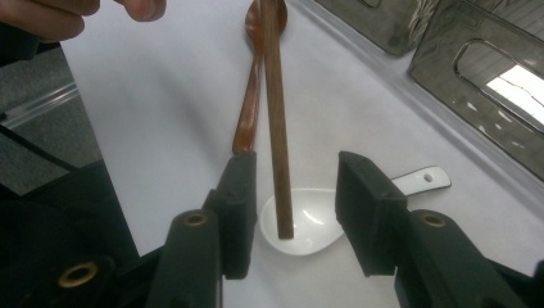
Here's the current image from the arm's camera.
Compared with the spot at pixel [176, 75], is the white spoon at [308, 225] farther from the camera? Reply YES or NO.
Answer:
NO
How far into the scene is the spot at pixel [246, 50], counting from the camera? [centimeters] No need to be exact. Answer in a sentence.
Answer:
In camera coordinates, the spot at pixel [246, 50] has a depth of 27 cm.
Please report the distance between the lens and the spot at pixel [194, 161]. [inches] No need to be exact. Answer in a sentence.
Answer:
In camera coordinates, the spot at pixel [194, 161] has a depth of 9 in.
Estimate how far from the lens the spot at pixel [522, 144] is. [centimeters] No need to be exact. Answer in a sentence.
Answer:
The camera sees the spot at pixel [522, 144] at a depth of 18 cm.
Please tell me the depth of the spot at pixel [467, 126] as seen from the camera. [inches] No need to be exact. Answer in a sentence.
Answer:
The z-distance from the camera to the spot at pixel [467, 126] is 8 in.
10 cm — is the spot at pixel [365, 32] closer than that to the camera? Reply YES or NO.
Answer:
NO
